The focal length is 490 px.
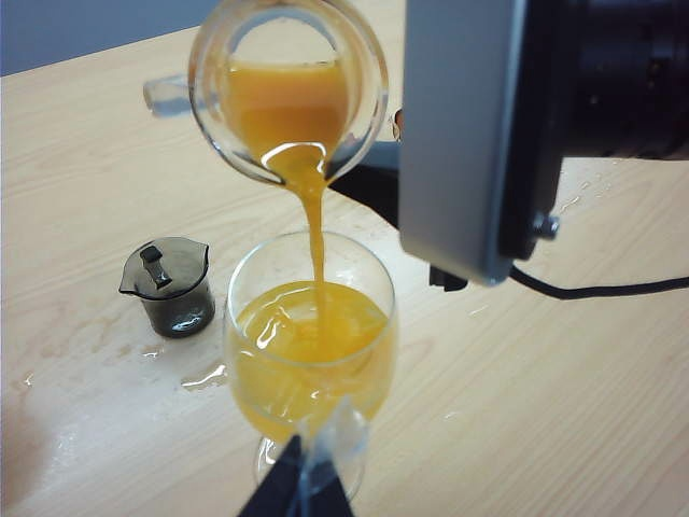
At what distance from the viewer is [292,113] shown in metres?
0.163

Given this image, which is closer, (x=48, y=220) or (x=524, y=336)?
(x=524, y=336)

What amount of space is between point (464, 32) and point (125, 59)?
67.3 centimetres

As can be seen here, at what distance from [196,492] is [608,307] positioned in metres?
0.369

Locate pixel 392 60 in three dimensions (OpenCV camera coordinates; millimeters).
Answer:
(54, -278, 685)

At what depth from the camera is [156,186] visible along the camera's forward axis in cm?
49.6

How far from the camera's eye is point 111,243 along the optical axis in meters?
0.446

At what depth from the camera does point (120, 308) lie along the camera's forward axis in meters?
0.404

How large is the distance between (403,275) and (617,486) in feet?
0.741

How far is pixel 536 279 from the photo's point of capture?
17.95 inches

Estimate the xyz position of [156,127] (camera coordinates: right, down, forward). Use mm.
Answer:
(-223, -149, 555)

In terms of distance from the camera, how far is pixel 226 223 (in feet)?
1.547

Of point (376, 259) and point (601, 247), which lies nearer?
point (376, 259)

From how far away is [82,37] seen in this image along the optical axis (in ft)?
2.048

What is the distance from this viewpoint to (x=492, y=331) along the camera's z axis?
41.6 cm

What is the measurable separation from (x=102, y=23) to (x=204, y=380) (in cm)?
51.7

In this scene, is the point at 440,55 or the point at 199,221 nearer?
the point at 440,55
